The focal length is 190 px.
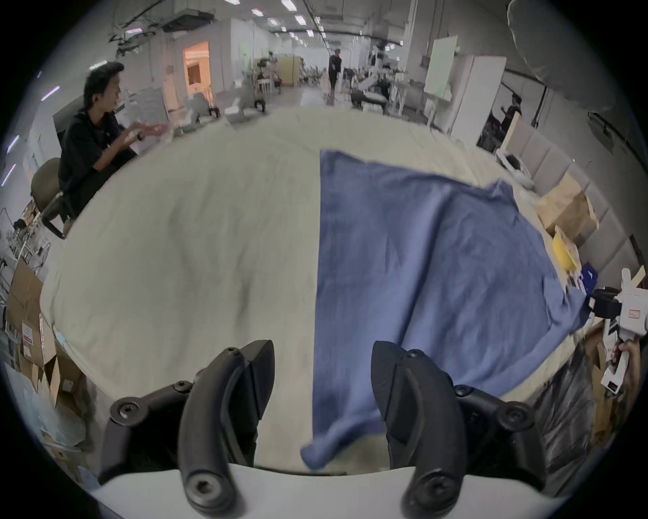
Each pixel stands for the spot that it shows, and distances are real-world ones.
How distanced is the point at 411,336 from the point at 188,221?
34.7 cm

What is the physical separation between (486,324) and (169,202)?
558 millimetres

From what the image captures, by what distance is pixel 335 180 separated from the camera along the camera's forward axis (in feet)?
1.077

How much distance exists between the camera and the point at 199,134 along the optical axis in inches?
20.08

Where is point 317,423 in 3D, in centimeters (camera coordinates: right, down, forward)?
(-0.6, 14.7, 13.4)

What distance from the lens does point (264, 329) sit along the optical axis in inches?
6.98

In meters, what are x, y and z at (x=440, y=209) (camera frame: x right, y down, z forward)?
(0.215, -0.095, 0.305)

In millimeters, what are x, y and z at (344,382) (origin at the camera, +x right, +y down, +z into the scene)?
(19, 114, 157)

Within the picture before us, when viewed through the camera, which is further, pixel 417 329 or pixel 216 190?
pixel 216 190

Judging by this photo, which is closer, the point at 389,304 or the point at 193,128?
the point at 389,304

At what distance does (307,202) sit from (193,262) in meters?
0.186

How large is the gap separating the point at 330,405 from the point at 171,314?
0.642 feet

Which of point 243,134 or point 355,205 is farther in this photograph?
point 243,134

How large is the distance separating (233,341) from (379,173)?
15.26 inches

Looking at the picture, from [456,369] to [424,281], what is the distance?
117mm

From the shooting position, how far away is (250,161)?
1.187 ft

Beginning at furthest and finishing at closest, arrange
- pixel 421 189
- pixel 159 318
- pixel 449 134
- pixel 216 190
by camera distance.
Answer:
1. pixel 449 134
2. pixel 421 189
3. pixel 216 190
4. pixel 159 318

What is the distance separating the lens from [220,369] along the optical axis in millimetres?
63

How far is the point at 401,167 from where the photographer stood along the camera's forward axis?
0.400 metres

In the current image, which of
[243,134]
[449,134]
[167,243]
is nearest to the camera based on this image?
[167,243]

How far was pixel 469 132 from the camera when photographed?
190.5 centimetres

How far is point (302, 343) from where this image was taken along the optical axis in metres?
0.174

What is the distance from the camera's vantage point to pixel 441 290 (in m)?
0.219
